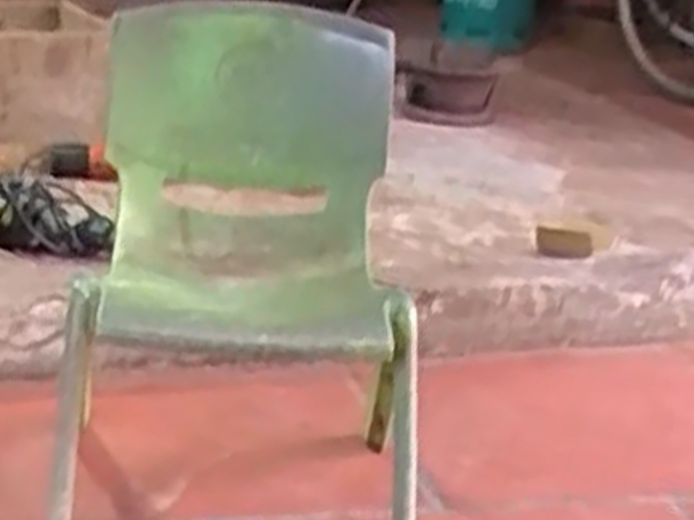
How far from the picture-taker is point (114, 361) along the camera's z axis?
5.181 feet

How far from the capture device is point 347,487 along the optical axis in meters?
1.41

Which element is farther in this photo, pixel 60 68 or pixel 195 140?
pixel 60 68

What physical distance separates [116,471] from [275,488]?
0.18 metres

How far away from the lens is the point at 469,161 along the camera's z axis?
2465 mm

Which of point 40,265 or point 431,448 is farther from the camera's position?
point 40,265

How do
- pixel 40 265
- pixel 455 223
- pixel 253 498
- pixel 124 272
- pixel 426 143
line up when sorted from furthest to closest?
1. pixel 426 143
2. pixel 455 223
3. pixel 40 265
4. pixel 253 498
5. pixel 124 272

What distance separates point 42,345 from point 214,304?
0.43m

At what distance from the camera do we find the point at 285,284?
4.177ft

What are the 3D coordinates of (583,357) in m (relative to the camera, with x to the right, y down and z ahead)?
(0.340, 0.141, 1.845)

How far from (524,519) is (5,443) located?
608 millimetres

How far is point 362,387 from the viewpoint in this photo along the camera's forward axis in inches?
66.09

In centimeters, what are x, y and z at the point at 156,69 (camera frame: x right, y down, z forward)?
(-19.7, -19.7, 130.3)

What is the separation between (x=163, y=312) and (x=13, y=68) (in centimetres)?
106.0

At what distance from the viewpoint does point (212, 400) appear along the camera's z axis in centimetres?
157.1

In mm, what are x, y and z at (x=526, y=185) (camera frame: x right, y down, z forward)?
(319, -133, 2297)

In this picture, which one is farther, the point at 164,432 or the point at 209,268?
the point at 164,432

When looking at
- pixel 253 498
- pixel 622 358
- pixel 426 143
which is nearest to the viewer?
pixel 253 498

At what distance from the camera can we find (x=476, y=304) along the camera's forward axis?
5.911 ft

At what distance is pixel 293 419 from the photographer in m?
1.54

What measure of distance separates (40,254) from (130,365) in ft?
0.72

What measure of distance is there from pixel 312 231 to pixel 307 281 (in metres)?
0.05

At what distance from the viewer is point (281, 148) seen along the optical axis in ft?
4.30
